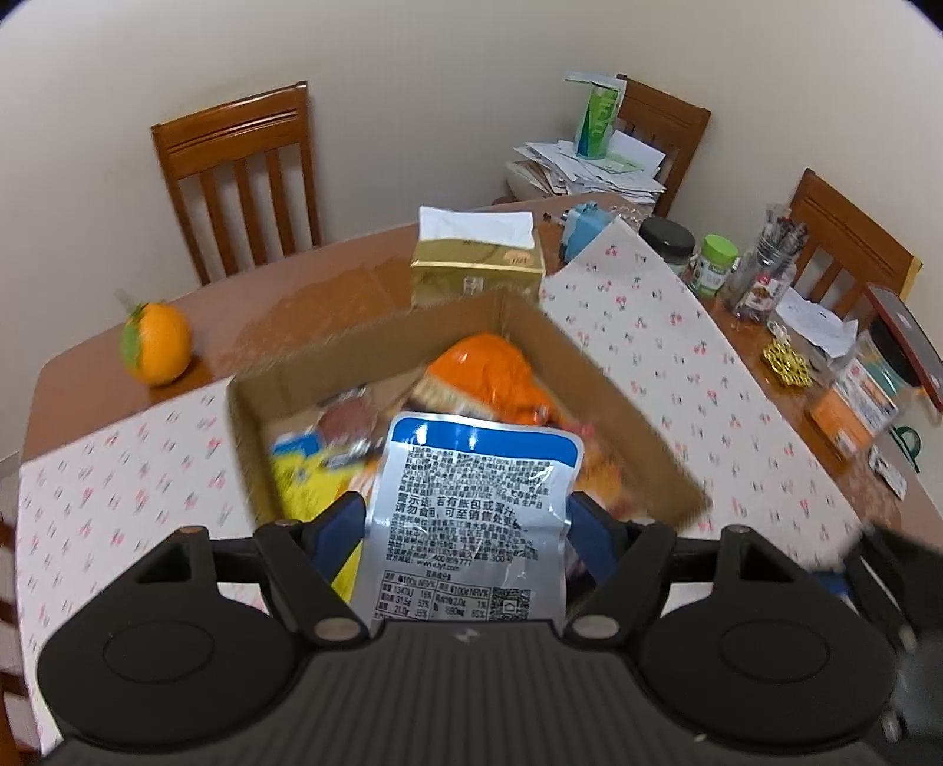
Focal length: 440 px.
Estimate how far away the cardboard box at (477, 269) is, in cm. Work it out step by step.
Real span ~ 13.2 cm
Edges: (411, 272), (544, 266)
Span in pixels = sqrt((544 - 411)**2 + (272 - 266)**2) = 133 px
Distance = focal length * real span / span in pixels = 440 * 13.2 / 133 = 43.7 cm
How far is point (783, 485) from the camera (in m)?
0.332
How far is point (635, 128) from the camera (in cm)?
116.3
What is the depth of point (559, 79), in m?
1.100
